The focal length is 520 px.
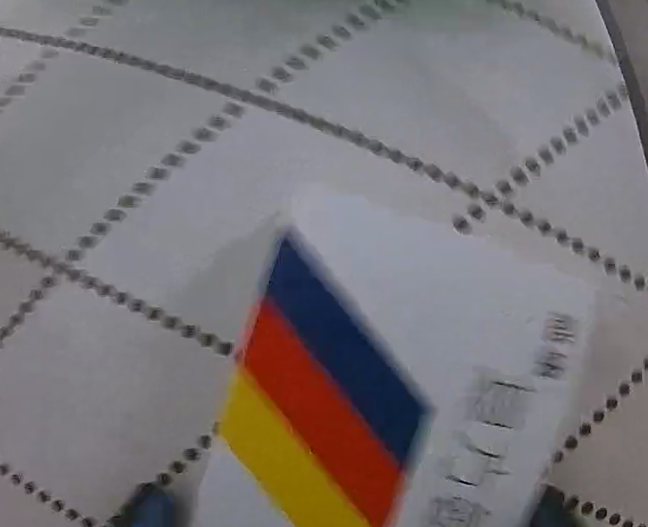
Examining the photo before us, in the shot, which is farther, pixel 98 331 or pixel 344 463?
pixel 98 331

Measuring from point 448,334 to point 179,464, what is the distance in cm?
7.9

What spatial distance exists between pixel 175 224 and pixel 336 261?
0.053m

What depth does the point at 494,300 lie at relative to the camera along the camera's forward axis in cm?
10.4

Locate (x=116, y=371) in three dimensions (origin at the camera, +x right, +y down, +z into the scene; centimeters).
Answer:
(-5.7, 2.8, 13.3)

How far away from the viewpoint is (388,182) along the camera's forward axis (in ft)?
0.448

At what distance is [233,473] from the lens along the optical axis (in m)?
0.100

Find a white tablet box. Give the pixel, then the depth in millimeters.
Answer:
(350, 480), 99 millimeters

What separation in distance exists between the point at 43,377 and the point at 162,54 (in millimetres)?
101

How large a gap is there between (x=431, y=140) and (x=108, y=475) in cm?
12.8

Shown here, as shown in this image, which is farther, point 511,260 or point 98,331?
point 98,331

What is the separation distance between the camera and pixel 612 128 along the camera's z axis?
5.35 inches

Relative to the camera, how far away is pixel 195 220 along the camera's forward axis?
0.138 meters

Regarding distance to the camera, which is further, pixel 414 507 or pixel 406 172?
pixel 406 172

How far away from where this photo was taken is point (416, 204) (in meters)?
0.135

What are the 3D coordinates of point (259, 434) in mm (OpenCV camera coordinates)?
(-13, 34, 102)

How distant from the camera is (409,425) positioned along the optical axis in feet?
0.328

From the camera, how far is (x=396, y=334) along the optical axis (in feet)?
0.340
